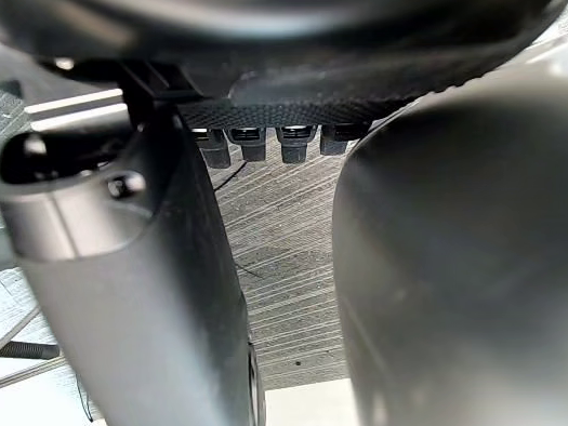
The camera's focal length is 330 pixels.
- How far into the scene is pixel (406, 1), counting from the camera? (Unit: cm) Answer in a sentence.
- Pixel (406, 1) sits 4.3 centimeters from the camera.
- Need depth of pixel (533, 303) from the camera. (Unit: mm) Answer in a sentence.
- Pixel (533, 303) is at a depth of 75 millimeters.
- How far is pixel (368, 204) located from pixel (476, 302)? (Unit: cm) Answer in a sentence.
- As the crow flies, pixel (368, 204) to pixel (476, 302) is 4.6 centimeters.
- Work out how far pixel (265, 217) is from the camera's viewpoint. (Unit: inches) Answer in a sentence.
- The estimated depth of pixel (265, 217) from the camera is 29.6 inches.
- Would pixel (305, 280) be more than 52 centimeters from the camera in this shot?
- yes
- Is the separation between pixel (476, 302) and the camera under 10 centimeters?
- yes
